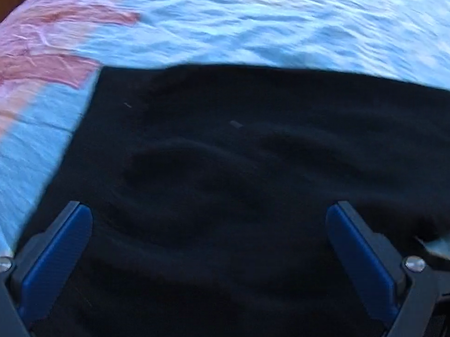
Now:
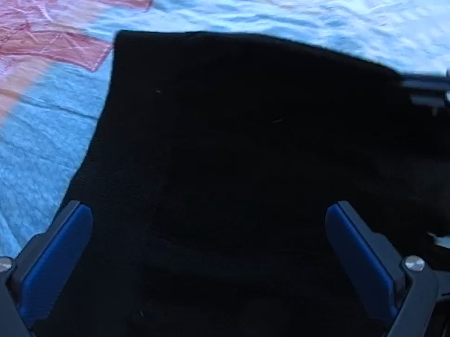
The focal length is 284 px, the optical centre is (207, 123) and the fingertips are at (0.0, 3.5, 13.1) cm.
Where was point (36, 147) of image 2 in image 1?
[25, 159]
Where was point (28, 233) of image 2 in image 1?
[14, 232]
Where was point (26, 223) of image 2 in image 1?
[13, 222]
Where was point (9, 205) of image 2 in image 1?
[1, 208]
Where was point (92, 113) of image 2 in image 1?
[71, 127]
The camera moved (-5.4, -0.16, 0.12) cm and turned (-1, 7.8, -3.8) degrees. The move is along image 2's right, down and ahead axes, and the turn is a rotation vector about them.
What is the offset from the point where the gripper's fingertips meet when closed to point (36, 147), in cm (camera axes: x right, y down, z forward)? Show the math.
In image 1: (25, 159)
Lens distortion: too large to triangulate
Estimated depth ≈ 17.1 cm
Right of the camera ≈ -11.9 cm
Down from the camera ≈ 1.7 cm
Offset = (right, down, depth) - fingertips = (-11.9, 1.7, 17.1) - (0.0, 3.5, 13.1) = (-11.9, -1.8, 4.0) cm
If I closed now, would that point be between the fingertips? no
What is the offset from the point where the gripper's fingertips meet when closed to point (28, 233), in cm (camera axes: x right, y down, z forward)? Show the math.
In image 1: (14, 232)
Lens distortion: too large to triangulate
Estimated depth ≈ 13.4 cm
Right of the camera ≈ -10.5 cm
Down from the camera ≈ 6.5 cm
Offset = (right, down, depth) - fingertips = (-10.5, 6.5, 13.4) - (0.0, 3.5, 13.1) = (-10.5, 3.0, 0.3) cm
If I closed now, would that point be between the fingertips? no
